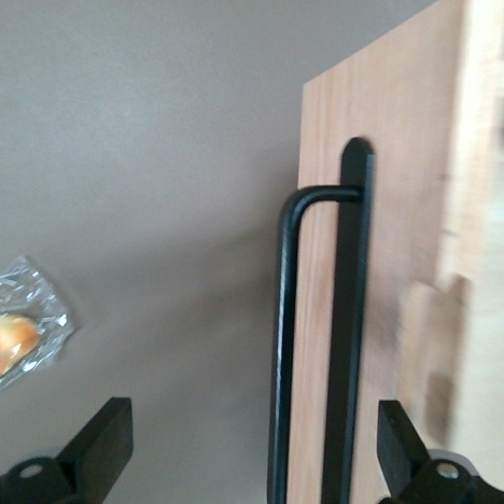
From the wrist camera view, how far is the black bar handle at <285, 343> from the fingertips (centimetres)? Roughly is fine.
2 centimeters
